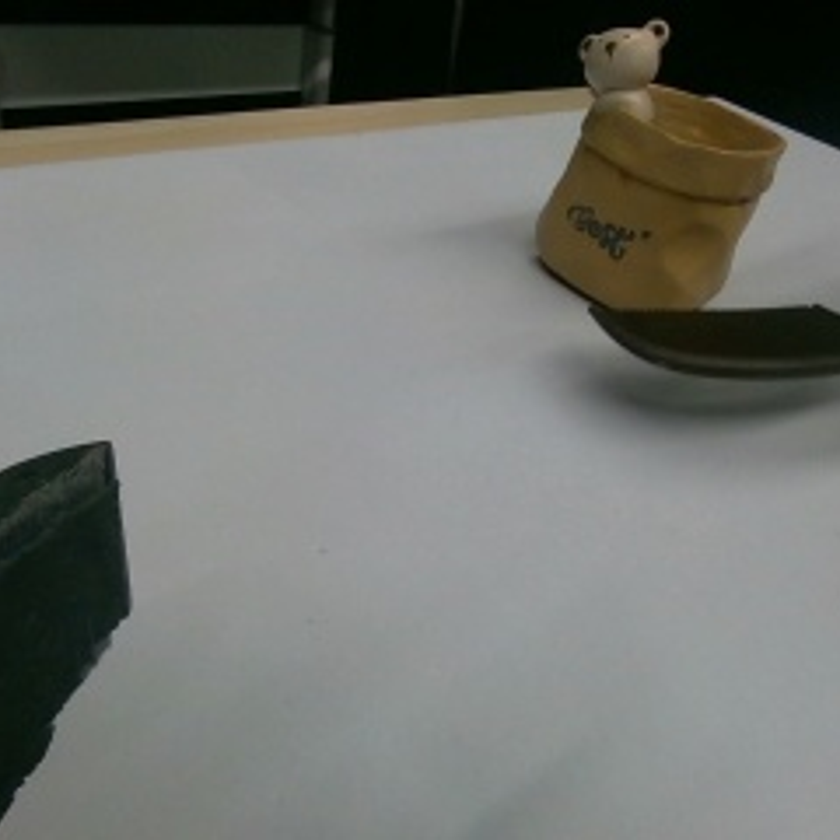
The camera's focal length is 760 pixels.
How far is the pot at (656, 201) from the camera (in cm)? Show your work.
Real size ≈ 7.5 cm
Edges: (576, 149), (764, 193)
Size in pixels = √((764 − 576)² + (193 − 149)²) = 193 px
Distance from the camera = focal length × real size ÷ size in pixels = 760 × 7.5 ÷ 193 = 29.5 cm
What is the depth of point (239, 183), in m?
0.36
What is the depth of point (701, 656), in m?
0.19
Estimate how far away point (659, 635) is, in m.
0.20
